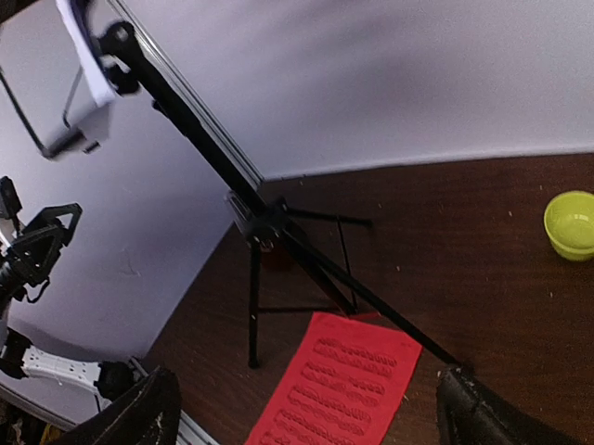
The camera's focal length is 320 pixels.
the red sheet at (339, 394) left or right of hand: Right.
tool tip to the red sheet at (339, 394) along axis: 22.1 centimeters.
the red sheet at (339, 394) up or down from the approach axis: Down.
